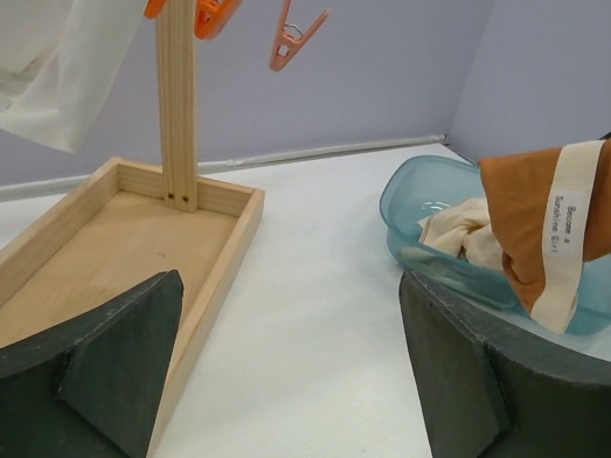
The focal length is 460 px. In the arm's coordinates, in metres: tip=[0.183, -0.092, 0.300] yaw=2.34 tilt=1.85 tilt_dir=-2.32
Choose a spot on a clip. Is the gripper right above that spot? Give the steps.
Clip: pixel (213, 12)
Going straight down, the gripper lands: below the picture
Gap right in the picture ≈ -0.073 m
Gap up in the picture ≈ 0.265 m
Picture right, in the arm's axes = (cos(yaw), sin(yaw)) = (cos(2.34), sin(2.34)) = (-0.696, 0.718)
Picture up, in the arm's axes = (-sin(yaw), cos(yaw)) = (-0.718, -0.696)
Move = gap right * picture right + gap up * picture up = -0.073 * (-0.696, 0.718) + 0.265 * (-0.718, -0.696) = (-0.139, -0.237) m
New position = tip + move = (0.183, -0.092) + (-0.139, -0.237) = (0.044, -0.329) m
Distance to move = sqrt((-0.139)^2 + (-0.237)^2) = 0.275 m
Lined up (within 0.02 m)? 0.275 >= 0.02, so no
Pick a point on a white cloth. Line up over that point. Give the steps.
White cloth: pixel (36, 20)
Going straight down, the gripper lands: below the picture
Gap right in the picture ≈ -0.152 m
Gap up in the picture ≈ 0.159 m
Picture right, in the arm's axes = (cos(yaw), sin(yaw)) = (cos(2.34), sin(2.34)) = (-0.696, 0.718)
Picture up, in the arm's axes = (-sin(yaw), cos(yaw)) = (-0.718, -0.696)
Move = gap right * picture right + gap up * picture up = -0.152 * (-0.696, 0.718) + 0.159 * (-0.718, -0.696) = (-0.008, -0.220) m
New position = tip + move = (0.183, -0.092) + (-0.008, -0.220) = (0.175, -0.312) m
Distance to move = sqrt((-0.008)^2 + (-0.220)^2) = 0.220 m
Lined up already (within 0.02 m)? 0.220 >= 0.02, so no
